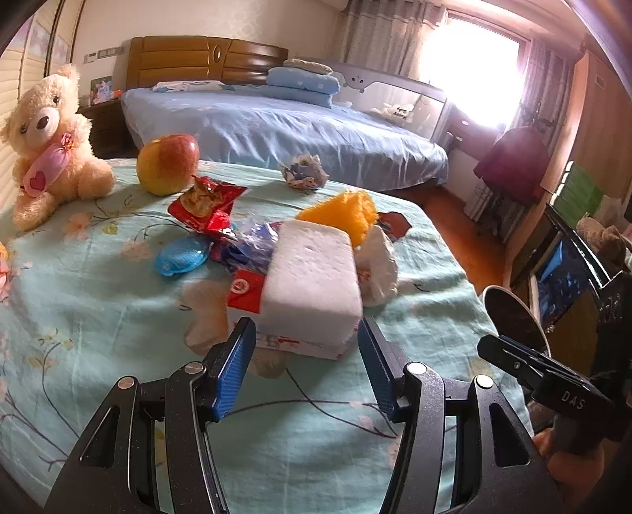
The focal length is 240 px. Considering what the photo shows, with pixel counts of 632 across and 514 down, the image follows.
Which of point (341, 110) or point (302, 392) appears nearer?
point (302, 392)

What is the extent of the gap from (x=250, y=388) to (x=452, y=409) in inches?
4.80

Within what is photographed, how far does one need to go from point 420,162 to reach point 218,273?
1.221 m

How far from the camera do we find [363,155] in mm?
716

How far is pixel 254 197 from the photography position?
31.9 centimetres

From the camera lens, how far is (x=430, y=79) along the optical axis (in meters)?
1.798

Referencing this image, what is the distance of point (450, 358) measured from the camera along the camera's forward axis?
187 millimetres

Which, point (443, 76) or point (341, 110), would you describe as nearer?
point (341, 110)

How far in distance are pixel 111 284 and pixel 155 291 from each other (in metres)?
0.048

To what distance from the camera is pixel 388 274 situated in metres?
0.195

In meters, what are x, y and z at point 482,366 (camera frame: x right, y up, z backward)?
(0.180, -0.107, -0.181)

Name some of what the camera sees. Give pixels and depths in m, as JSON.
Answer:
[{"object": "white foam block", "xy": [311, 276], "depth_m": 0.128}, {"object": "red-and-white carton", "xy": [252, 292], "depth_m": 0.142}]

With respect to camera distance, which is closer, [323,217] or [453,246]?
[323,217]

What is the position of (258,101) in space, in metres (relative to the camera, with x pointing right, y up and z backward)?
(-0.243, 0.834, -1.072)

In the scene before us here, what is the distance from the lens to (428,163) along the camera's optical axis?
3.877ft

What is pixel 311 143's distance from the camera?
22.21 inches

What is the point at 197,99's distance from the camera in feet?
2.933

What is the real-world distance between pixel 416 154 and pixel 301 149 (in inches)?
31.83
